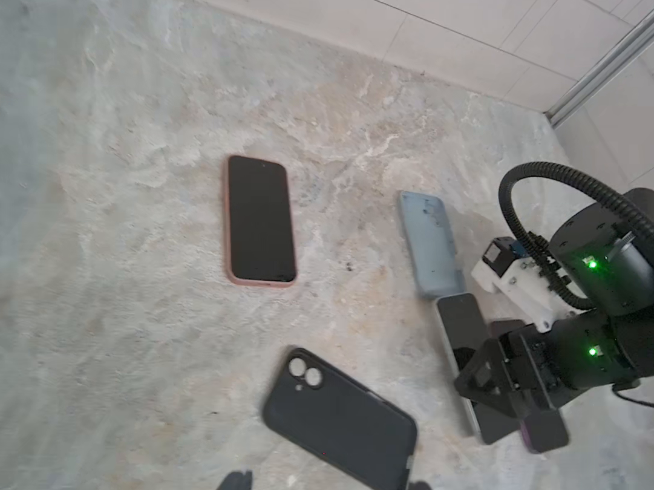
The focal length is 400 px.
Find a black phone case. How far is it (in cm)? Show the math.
Position in the image: (333, 419)
Edges: (275, 381), (411, 462)
Apparent size = sqrt((411 - 275)^2 + (462 - 381)^2) = 158 px
True size: about 15.1 cm
Depth = focal length * true size / apparent size = 400 * 15.1 / 158 = 38.2 cm
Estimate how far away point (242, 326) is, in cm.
38.5
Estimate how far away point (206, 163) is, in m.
0.453
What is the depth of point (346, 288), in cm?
45.4
